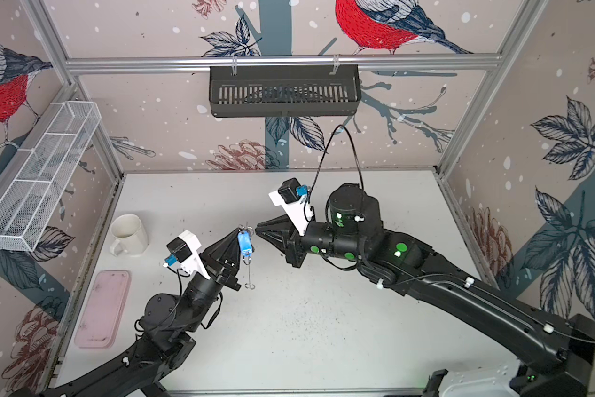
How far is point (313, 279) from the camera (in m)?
0.970
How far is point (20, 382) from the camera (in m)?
0.796
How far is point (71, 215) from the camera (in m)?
1.032
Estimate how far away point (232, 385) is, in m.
0.814
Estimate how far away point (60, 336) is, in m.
0.923
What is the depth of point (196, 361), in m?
0.837
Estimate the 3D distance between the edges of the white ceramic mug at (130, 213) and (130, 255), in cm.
12.2
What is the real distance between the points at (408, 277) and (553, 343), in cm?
17.2
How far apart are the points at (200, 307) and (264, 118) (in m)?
0.714
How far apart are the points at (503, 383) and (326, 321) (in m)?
0.432
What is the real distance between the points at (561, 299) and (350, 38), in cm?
81.4
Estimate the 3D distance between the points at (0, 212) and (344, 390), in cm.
84.6
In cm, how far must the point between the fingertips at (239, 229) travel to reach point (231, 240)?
2.7
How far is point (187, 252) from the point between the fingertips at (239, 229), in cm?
12.1
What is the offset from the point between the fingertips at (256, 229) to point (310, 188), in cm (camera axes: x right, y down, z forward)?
8.8, -7.4, -10.0
